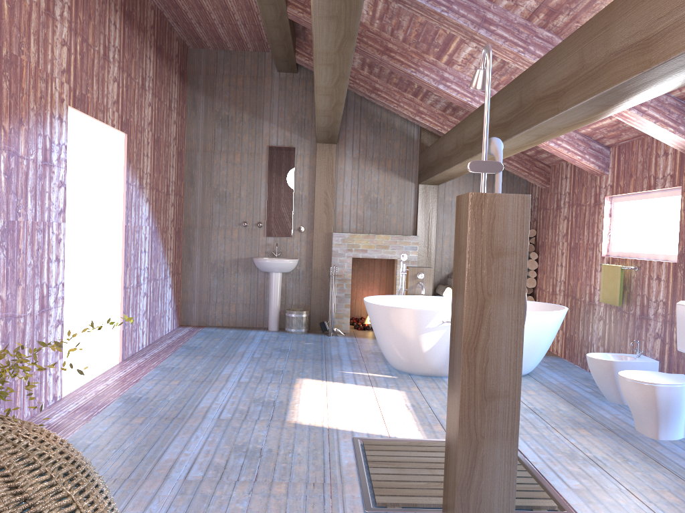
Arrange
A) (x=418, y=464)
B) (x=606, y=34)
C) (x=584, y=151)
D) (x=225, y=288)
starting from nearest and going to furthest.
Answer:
(x=606, y=34), (x=418, y=464), (x=584, y=151), (x=225, y=288)

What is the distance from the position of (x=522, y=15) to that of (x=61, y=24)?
3.20 m

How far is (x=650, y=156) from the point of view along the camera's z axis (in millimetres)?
4961

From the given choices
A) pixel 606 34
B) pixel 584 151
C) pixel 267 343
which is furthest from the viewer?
pixel 267 343

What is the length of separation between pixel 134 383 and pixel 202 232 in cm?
327

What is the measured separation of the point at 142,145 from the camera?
603 cm

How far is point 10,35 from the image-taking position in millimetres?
3507

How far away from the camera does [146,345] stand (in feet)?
21.0

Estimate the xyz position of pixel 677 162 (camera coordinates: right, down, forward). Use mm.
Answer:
(2581, -725, 4573)

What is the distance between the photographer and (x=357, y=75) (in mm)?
7134

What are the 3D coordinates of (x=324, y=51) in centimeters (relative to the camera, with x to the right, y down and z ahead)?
(-11, -133, 385)

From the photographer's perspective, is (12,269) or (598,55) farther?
(12,269)

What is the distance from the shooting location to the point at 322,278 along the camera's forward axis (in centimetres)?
781

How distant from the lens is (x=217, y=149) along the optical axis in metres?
7.79

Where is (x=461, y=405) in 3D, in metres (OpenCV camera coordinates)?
(0.50, 0.62, 2.48)

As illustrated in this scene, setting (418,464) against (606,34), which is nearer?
(606,34)

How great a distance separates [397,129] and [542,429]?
190 inches

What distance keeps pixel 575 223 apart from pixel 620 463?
346 cm

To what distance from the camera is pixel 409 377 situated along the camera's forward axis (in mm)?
5425

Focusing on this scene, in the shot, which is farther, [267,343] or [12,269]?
[267,343]

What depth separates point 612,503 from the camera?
2936 mm

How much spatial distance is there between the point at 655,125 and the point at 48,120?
4195mm

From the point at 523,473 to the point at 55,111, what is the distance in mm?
3807
